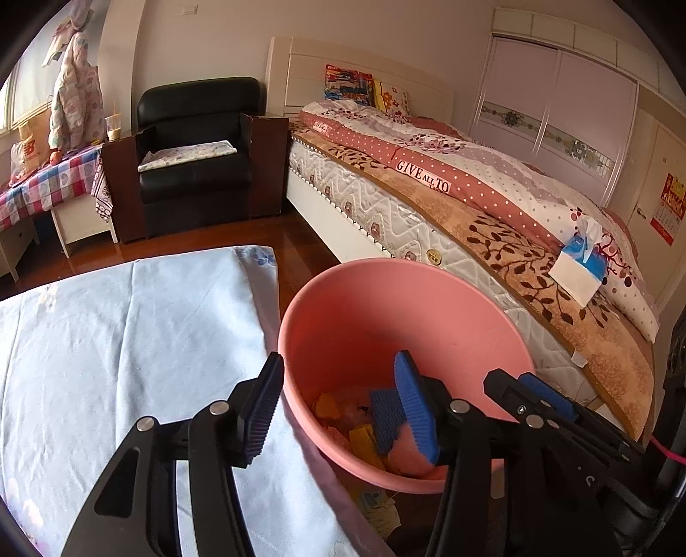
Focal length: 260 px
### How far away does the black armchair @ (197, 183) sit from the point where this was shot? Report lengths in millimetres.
About 1008 millimetres

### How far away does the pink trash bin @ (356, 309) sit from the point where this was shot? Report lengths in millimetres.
About 286 millimetres

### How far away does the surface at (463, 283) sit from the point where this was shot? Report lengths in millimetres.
About 267 millimetres

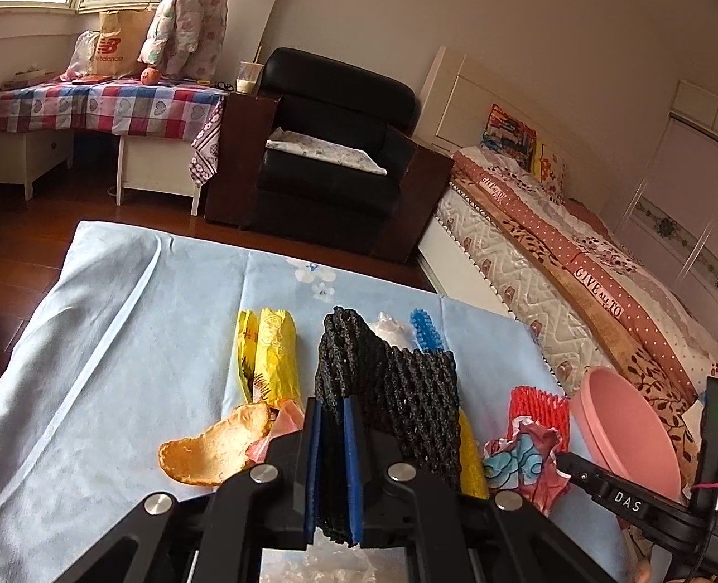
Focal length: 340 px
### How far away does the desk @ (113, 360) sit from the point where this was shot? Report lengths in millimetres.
About 187 millimetres

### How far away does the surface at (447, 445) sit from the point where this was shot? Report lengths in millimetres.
About 134 millimetres

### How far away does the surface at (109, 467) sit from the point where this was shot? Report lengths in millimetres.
About 135 millimetres

